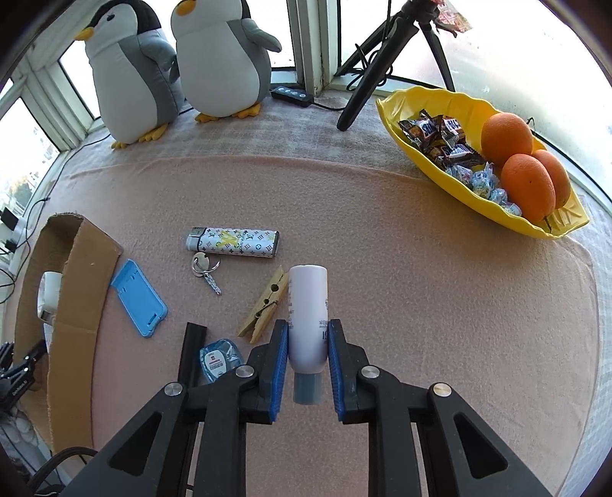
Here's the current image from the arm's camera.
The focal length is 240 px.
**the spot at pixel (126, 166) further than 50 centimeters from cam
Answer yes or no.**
no

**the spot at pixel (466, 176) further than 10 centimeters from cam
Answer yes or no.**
yes

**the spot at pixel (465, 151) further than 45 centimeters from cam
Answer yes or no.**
no

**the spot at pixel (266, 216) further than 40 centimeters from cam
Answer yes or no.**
no

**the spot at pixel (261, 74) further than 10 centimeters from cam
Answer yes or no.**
yes

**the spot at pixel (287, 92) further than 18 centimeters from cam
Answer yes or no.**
yes

